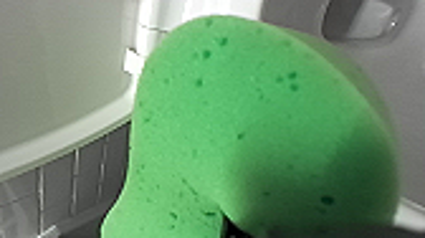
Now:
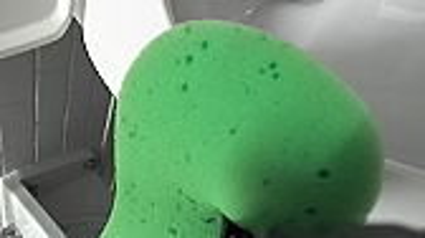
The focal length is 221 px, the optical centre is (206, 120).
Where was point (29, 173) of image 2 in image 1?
[66, 228]
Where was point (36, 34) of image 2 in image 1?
[112, 115]
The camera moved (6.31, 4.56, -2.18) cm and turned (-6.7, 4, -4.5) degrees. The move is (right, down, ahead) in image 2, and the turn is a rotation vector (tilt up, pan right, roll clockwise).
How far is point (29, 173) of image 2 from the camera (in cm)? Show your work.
Match in image 1: (66, 228)
Lens distortion: small
With the camera's turn undone = (66, 228) rotated by (6.7, -4, 4.5) degrees = (43, 190)
Disparity in y = 190 - 173 = 17 px
Pixels from centre = 190 - 120 = 70 px
Depth = (focal length · move down - pixels from centre · move ahead) / disparity = (221 · 4.56 - 70 · (-2.18)) / 17 = (1007.76 - (-152.6)) / 17 = 1160.36 / 17 = 68.3 cm
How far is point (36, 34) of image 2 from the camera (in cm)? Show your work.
Match in image 1: (112, 115)
Lens distortion: small
With the camera's turn undone = (112, 115) rotated by (6.7, -4, 4.5) degrees = (94, 80)
Disparity in x = 94 - 36 = 58 px
Pixels from centre = 94 - 206 = -112 px
Depth = (focal length · move right - pixels from centre · move ahead) / disparity = (221 · 6.31 - (-112) · (-2.18)) / 58 = (1394.51 - 244.16) / 58 = 1150.35 / 58 = 19.8 cm
